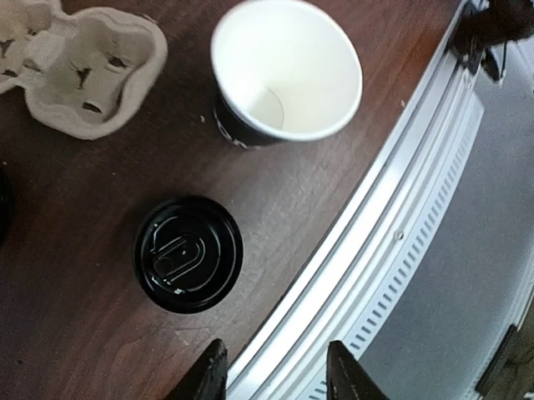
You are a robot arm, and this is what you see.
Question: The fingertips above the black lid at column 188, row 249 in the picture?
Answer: no

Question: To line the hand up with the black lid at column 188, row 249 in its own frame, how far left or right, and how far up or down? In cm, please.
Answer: 6.9 left, then 2.9 down

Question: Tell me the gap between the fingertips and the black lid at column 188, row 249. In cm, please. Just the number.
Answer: 13.7

